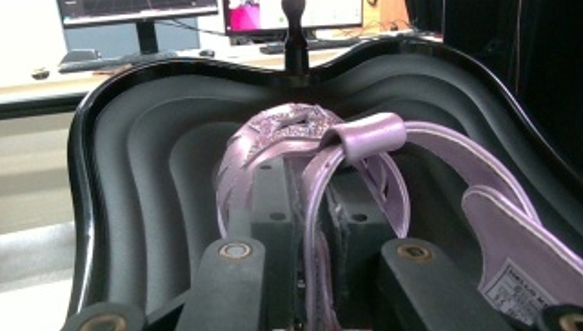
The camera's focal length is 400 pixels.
Hey, which is nearer the camera, the surface at (x=509, y=68) or the surface at (x=231, y=46)?

surface at (x=509, y=68)

Identify the one closer to the camera: the surface at (x=180, y=2) or the surface at (x=500, y=97).

surface at (x=500, y=97)

How far from the camera would you say the surface at (x=118, y=59) is (m)? Just the number.

1.59

Tell me how far into the scene the surface at (x=95, y=137) sits, measured from the camera. Give it in m. Just the number.

0.22

Range to the surface at (x=82, y=155) (m)? Just the number.

0.21

Taking depth into account, what's the distance between the surface at (x=231, y=46) and the surface at (x=95, y=137) (m)? Just the number.

1.49

